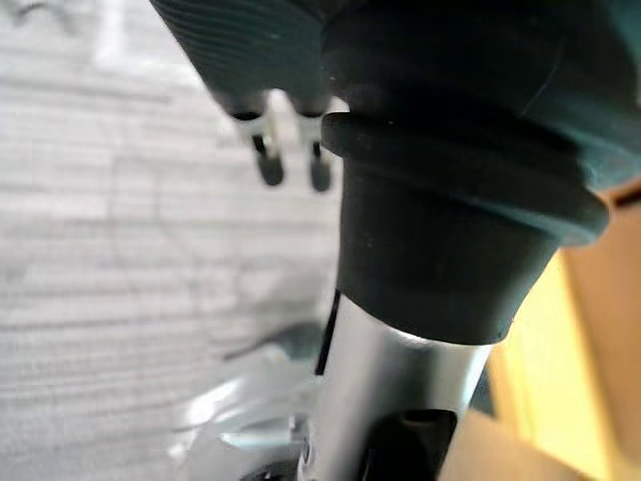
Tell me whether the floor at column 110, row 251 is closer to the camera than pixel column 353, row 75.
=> No
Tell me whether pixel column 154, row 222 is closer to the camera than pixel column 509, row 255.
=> No
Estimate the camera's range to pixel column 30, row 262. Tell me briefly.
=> 18.5 inches from the camera.
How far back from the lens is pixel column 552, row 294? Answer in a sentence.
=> I'd say 19.8 inches.
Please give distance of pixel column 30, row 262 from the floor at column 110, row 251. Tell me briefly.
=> Close to 4.3 inches.
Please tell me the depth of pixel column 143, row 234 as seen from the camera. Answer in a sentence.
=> That's 20.7 inches.
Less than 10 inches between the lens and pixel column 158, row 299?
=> No
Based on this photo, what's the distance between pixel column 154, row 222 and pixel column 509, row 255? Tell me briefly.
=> Estimated: 23.1 inches.
